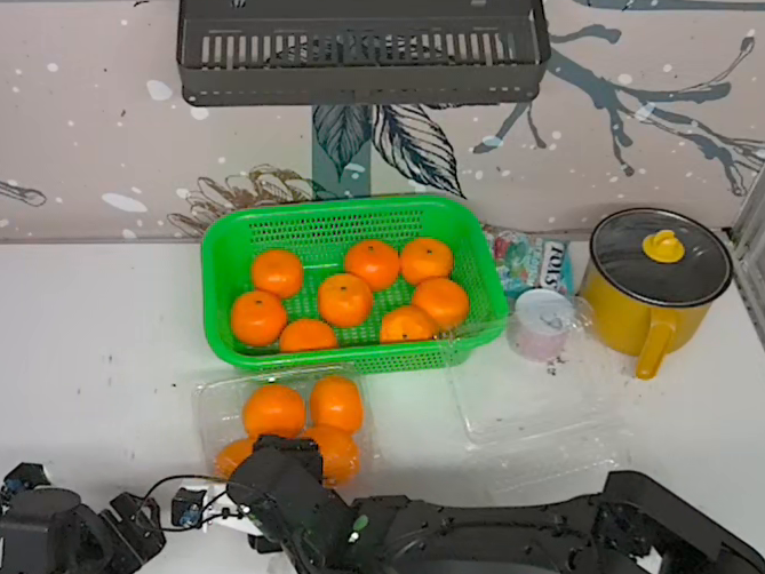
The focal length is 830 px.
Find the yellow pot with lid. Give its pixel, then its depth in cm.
(653, 273), 102.6 cm
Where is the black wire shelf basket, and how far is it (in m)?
(249, 44), 1.078 m
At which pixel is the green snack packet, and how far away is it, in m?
(531, 260), 1.160 m
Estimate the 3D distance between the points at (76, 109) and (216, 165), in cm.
20.3
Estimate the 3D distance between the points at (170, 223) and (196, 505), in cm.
57.4
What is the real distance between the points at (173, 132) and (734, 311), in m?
0.816
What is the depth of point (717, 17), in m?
0.997
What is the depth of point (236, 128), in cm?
113.6
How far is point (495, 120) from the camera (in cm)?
112.6
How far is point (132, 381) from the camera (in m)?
1.075
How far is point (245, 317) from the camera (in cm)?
107.0
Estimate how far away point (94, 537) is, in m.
0.696
